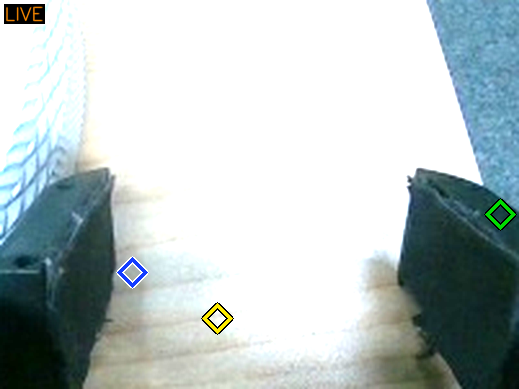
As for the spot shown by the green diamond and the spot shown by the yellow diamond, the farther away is the spot shown by the yellow diamond.
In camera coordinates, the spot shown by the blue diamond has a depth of 10.9 cm.
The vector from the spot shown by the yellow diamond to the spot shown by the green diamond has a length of 5.2 cm.
